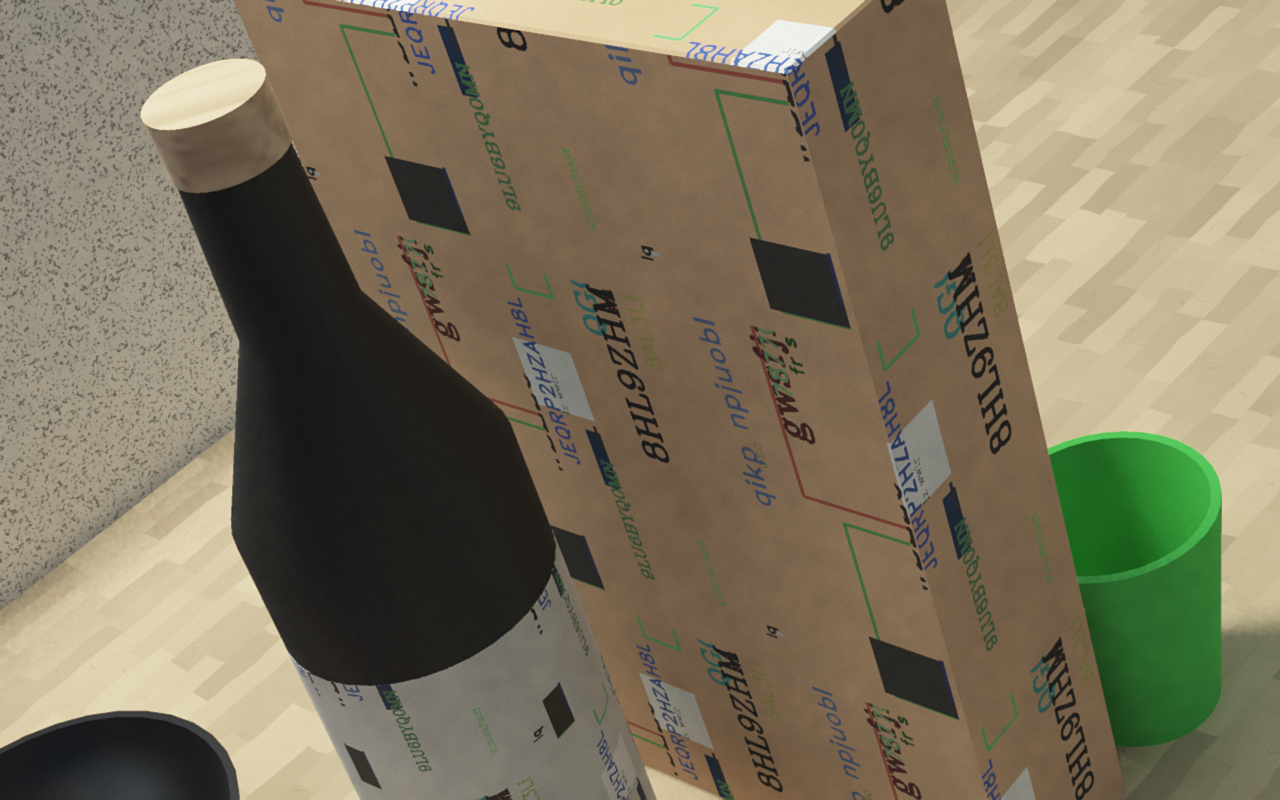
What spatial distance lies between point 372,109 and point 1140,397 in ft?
1.11

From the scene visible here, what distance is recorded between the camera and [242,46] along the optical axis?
95.7 cm

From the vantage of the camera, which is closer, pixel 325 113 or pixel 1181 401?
pixel 325 113

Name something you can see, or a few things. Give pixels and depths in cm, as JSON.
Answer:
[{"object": "cup", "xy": [1157, 602], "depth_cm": 67.7}]

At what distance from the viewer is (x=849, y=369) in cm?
57.1

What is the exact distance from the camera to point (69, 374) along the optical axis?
0.94 m

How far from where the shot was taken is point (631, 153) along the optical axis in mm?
575

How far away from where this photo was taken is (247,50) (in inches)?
37.75

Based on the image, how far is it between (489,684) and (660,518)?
8.6 cm

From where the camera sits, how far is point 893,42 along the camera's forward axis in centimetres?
54.5

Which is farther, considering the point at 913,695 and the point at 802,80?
the point at 913,695

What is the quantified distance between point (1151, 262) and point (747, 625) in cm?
31.3

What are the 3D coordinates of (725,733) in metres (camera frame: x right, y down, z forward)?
(0.026, 0.100, 0.723)

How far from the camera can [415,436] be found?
0.58m

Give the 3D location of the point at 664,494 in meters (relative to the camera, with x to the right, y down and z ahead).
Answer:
(0.007, 0.026, 0.661)

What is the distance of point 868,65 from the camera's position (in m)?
0.54

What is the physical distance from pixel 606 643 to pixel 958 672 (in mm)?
147
